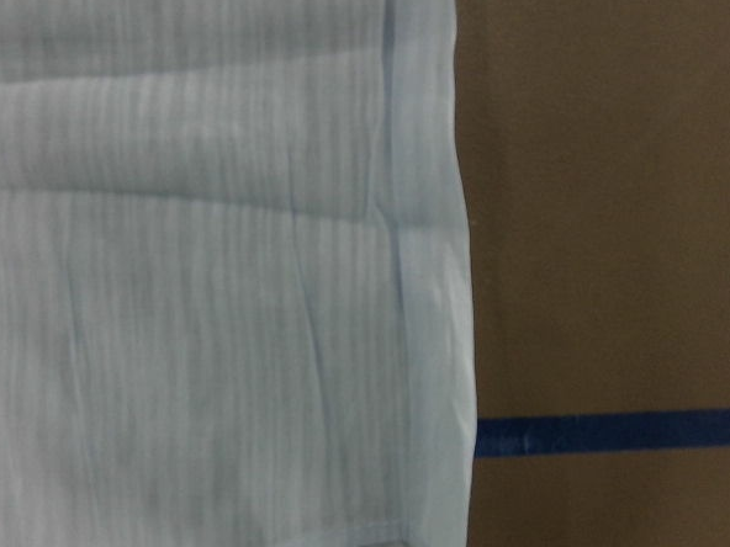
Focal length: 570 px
Question: Is the shirt at (389, 536) out past 0.3m from the camera? True or false?
Answer: False.

Question: Tell me how far into the scene point (696, 157) sits, measured from the camera. Measure in m.
Answer: 0.146m.

Question: depth from camera for point (332, 12)
Measure in m.
Answer: 0.143m.

Question: Now find how far the shirt at (389, 536) is from point (421, 545). Measure in m.
Answer: 0.009m.

